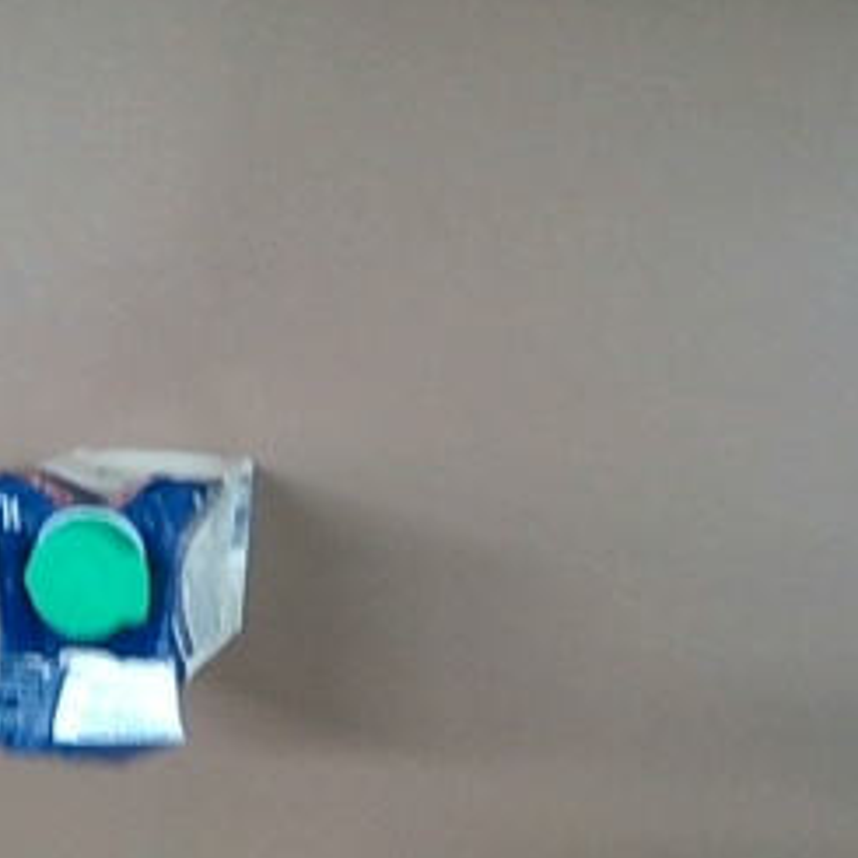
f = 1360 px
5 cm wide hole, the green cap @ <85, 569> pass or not Yes.
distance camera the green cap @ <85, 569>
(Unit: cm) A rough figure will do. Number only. 37
